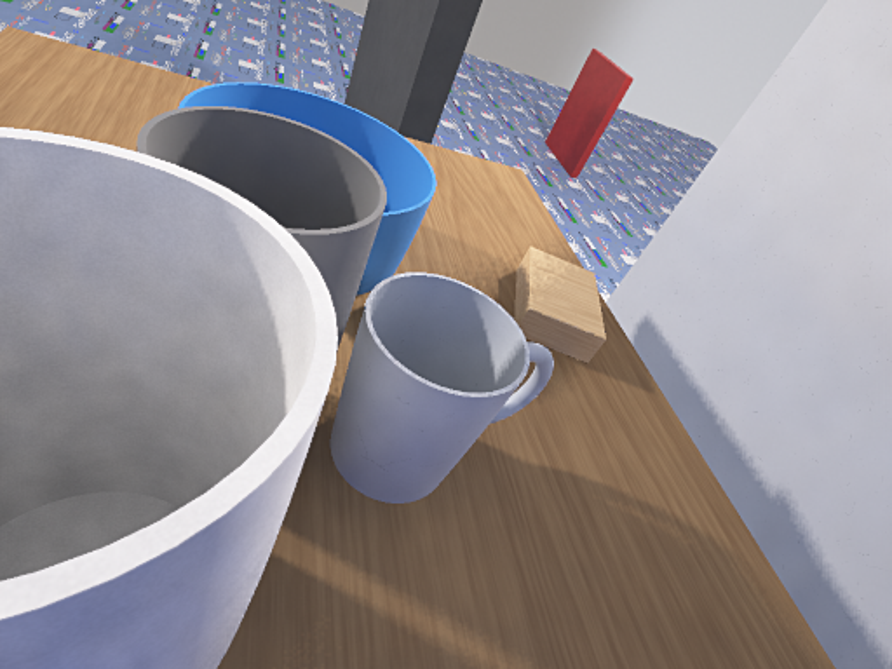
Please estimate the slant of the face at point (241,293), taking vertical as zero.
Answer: 1 degree
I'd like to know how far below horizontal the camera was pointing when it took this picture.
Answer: 38 degrees
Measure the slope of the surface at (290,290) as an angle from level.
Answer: 90 degrees
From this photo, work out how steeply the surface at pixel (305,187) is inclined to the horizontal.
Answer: 90 degrees
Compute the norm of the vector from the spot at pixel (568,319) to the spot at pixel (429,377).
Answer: 6in
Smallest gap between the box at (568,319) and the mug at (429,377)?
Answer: 4in
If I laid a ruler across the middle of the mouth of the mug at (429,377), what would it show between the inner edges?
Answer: 3in
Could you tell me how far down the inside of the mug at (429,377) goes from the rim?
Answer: 4in
